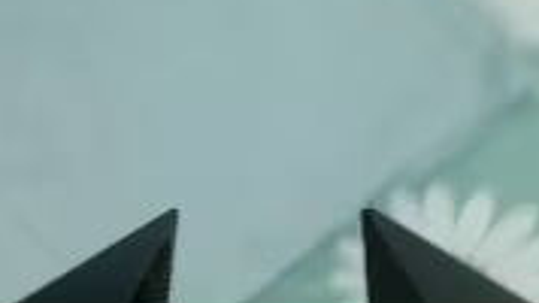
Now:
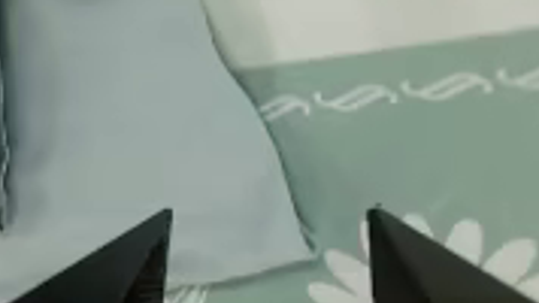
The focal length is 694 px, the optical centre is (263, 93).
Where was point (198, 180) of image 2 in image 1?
[247, 150]
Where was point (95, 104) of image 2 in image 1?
[161, 78]
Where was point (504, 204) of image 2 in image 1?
[508, 184]
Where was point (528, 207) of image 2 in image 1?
[527, 187]
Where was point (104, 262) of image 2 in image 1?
on the gripper
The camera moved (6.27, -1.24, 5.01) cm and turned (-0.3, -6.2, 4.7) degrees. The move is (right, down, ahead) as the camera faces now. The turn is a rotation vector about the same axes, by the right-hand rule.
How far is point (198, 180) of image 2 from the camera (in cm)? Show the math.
Same point in image 1: (247, 150)
Lens distortion: small
Corrected for the turn = (247, 150) rotated by (0.3, 6.2, -4.7) degrees = (327, 145)
Disparity in x = 327 - 198 = 129 px
Pixels from centre = 327 - 263 = 64 px
Depth = (focal length * move right - pixels from centre * move ahead) / disparity = (694 * 6.27 - 64 * 5.01) / 129 = (4351.38 - 320.64) / 129 = 4030.74 / 129 = 31.2 cm
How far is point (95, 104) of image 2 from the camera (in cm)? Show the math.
Same point in image 1: (161, 78)
Lens distortion: small
Corrected for the turn = (161, 78) rotated by (0.3, 6.2, -4.7) degrees = (236, 80)
Disparity in x = 236 - 95 = 141 px
Pixels from centre = 236 - 263 = -27 px
Depth = (focal length * move right - pixels from centre * move ahead) / disparity = (694 * 6.27 - (-27) * 5.01) / 141 = (4351.38 - (-135.27)) / 141 = 4486.65 / 141 = 31.8 cm
